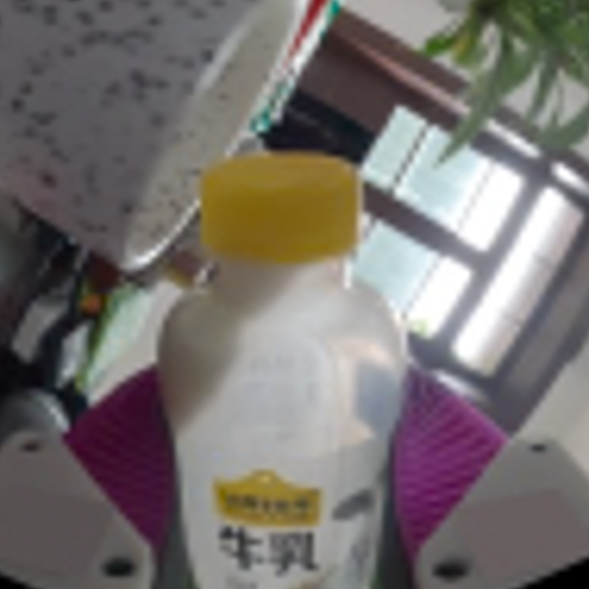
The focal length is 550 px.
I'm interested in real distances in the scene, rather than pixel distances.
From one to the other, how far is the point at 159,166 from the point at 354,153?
926mm

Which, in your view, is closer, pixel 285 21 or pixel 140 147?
pixel 140 147

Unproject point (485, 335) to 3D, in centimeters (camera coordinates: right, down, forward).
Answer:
(133.9, 34.4, 374.7)

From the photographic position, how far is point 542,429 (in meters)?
3.539

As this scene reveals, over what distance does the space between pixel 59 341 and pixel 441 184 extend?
3453 mm

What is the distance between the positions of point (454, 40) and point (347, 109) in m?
3.110

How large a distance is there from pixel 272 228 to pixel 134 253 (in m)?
0.042

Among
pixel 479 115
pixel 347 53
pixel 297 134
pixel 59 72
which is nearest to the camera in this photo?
pixel 59 72

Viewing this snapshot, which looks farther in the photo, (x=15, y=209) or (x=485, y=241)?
(x=485, y=241)

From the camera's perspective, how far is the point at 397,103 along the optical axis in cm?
337.1

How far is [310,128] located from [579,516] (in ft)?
2.911

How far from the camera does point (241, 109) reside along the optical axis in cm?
17.3

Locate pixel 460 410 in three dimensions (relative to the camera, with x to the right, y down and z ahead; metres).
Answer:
(0.039, 0.029, 0.126)

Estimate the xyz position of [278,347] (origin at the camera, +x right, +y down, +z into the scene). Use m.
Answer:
(-0.003, 0.011, 0.108)

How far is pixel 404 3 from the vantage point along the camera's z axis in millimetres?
2912

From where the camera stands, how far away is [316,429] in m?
0.113

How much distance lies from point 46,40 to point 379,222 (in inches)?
140.48

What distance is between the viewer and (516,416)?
349.2cm

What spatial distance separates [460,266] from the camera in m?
3.625

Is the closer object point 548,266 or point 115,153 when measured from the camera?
point 115,153

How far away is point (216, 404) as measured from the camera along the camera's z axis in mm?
114

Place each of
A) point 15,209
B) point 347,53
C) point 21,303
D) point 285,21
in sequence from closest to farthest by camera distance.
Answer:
point 285,21, point 15,209, point 21,303, point 347,53

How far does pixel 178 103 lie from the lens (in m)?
0.091
